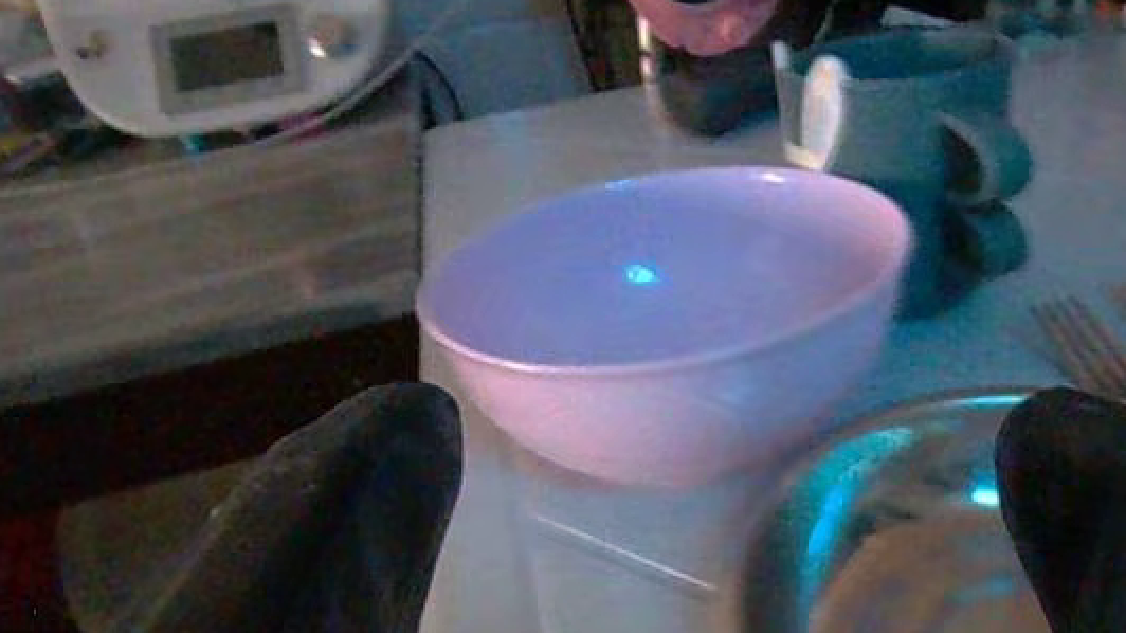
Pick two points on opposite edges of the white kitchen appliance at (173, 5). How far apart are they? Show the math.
True size ≈ 27.0 cm
Edge pixels: (41, 5), (388, 5)
Size in pixels = 388 - 41 = 347 px
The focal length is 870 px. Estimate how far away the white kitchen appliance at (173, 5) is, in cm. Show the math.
Distance from the camera = focal length × true size / size in pixels = 870 × 27.0 / 347 = 67.7 cm
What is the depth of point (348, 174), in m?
0.583
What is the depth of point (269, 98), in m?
0.696
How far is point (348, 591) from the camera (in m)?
0.070
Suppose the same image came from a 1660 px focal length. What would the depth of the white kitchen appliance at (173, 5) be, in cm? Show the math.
Distance from the camera = focal length × true size / size in pixels = 1660 × 27.0 / 347 = 129.2 cm
